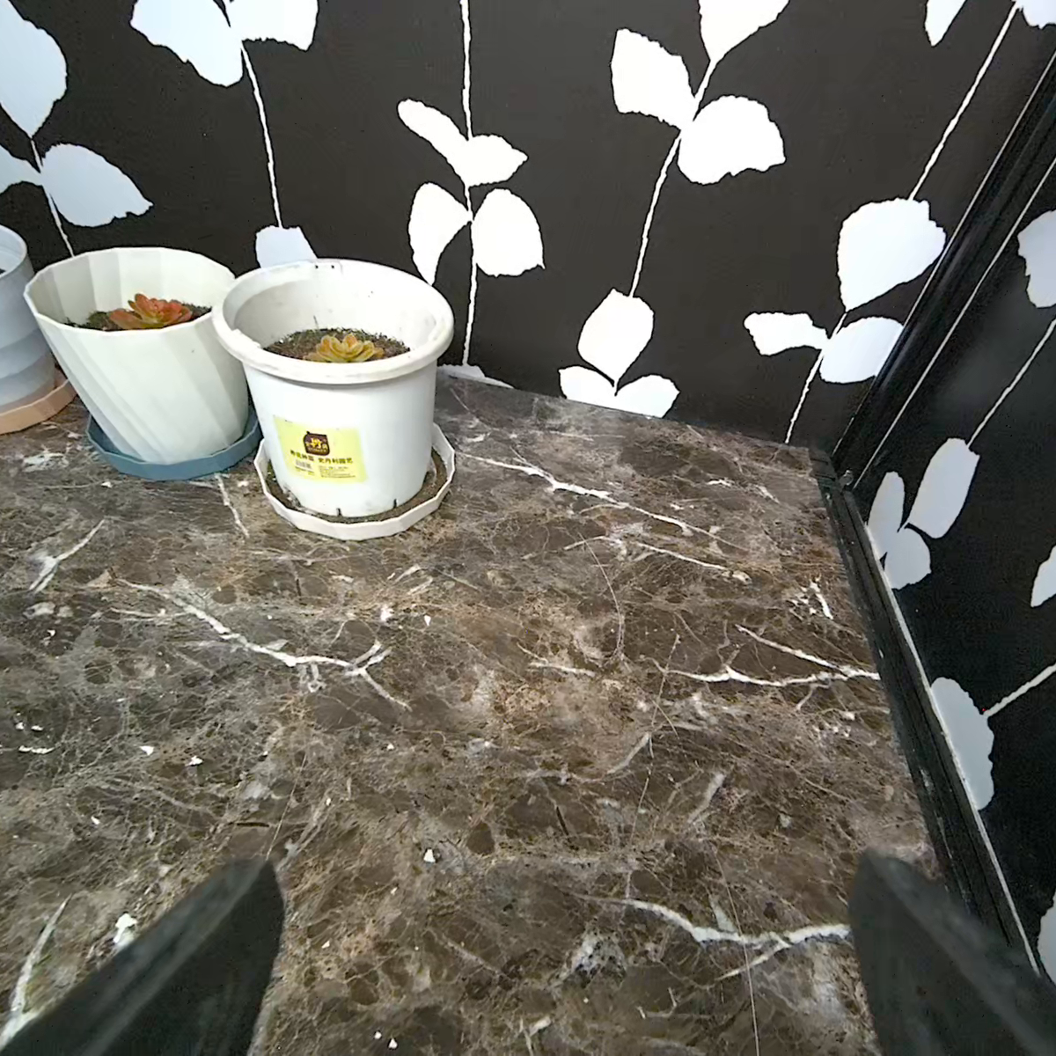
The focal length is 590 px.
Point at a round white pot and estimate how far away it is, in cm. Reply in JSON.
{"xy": [345, 415], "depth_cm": 42.2}
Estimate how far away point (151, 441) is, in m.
0.474
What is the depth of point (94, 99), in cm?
56.2
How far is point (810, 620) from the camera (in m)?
0.506
